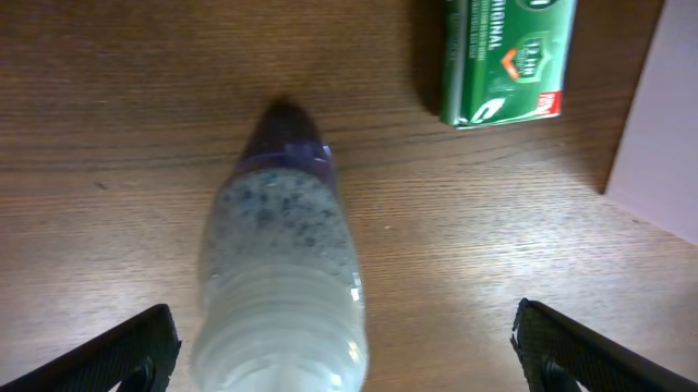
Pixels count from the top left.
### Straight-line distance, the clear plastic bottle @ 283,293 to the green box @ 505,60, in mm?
139 millimeters

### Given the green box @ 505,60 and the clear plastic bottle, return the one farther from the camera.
the green box

